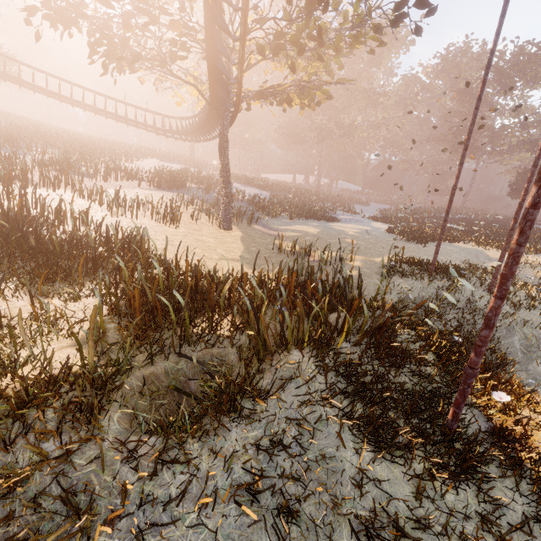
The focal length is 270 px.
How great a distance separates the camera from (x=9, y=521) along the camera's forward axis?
2.61 metres

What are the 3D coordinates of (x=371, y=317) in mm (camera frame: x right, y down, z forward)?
(2547, 1183, 6820)

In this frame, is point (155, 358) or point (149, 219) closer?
point (155, 358)

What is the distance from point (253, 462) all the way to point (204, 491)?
0.70m

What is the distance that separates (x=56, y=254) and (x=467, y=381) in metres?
11.2

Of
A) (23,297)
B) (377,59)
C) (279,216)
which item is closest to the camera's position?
(23,297)

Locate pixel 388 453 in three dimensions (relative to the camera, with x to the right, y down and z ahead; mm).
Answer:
(1829, 2838, 4195)

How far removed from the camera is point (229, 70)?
12.9 metres

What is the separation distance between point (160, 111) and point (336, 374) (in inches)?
3046

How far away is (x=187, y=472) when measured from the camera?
3166 millimetres

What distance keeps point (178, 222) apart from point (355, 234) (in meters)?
12.8

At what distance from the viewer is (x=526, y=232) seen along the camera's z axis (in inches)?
147

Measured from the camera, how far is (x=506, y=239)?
9.93 metres

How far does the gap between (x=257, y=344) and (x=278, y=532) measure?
2.85 metres

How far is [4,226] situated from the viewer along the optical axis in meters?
8.59

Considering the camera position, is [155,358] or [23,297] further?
[23,297]

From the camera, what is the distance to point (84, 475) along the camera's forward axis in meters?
2.97

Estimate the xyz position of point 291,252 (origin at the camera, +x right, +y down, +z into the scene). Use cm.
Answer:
(111, -97, 1446)

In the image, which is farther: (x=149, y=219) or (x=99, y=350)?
(x=149, y=219)

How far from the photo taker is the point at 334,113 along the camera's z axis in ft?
168

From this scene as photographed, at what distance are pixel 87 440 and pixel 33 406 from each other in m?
1.06

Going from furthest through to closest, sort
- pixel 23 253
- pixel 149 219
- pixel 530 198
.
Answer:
pixel 149 219 → pixel 23 253 → pixel 530 198

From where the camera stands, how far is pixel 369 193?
75875 mm
